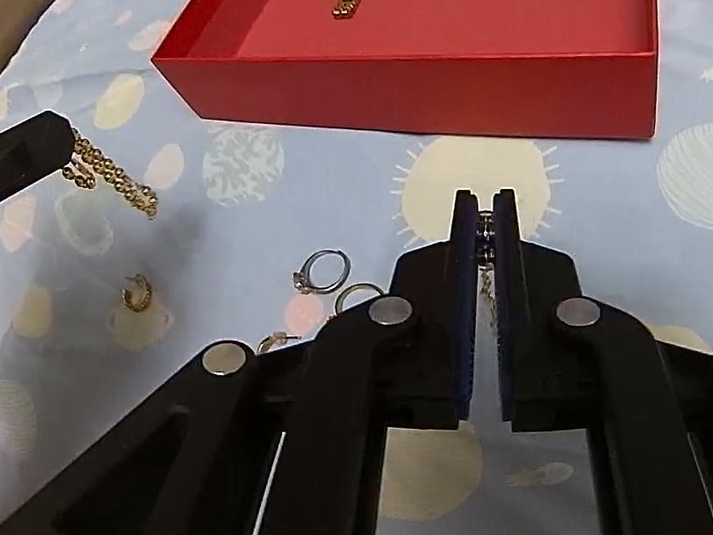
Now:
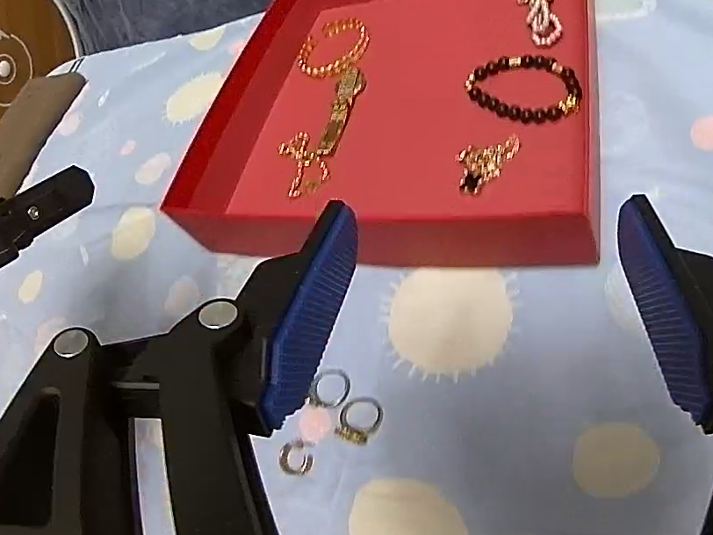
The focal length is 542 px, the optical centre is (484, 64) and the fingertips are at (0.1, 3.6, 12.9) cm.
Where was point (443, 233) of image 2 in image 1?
[477, 86]
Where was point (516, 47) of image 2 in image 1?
out of view
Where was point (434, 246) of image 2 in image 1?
[463, 106]
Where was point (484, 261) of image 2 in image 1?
[520, 128]
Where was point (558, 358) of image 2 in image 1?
[602, 238]
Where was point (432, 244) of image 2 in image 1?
[461, 104]
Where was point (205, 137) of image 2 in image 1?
out of view
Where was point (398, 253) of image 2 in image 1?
[419, 117]
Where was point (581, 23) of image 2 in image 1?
out of view
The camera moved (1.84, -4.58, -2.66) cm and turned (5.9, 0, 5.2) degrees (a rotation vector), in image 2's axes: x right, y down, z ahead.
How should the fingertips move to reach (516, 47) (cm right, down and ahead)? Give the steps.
Match in image 1: out of view, so can't triangulate
Estimated depth ≈ 35.4 cm
Right of the camera = (x - centre x) × depth / focal length = (516 - 484) × 35.4 / 542 = 2.1 cm
Down from the camera = (y - centre y) × depth / focal length = (47 - 64) × 35.4 / 542 = -1.1 cm
Offset = (right, down, depth) - fingertips = (2.1, -1.1, 35.4) - (0.1, 3.6, 12.9) = (2.0, -4.7, 22.5) cm
Would the fingertips close on that exact spot? no
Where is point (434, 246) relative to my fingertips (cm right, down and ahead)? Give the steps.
Match in image 1: (463, 106)
Lens distortion: too large to triangulate
Estimated depth ≈ 23.6 cm
Right of the camera ≈ -2.3 cm
Down from the camera ≈ 8.3 cm
Offset = (right, down, depth) - fingertips = (-2.3, 8.3, 23.6) - (0.1, 3.6, 12.9) = (-2.4, 4.7, 10.7) cm
Would the fingertips close on that exact spot? no
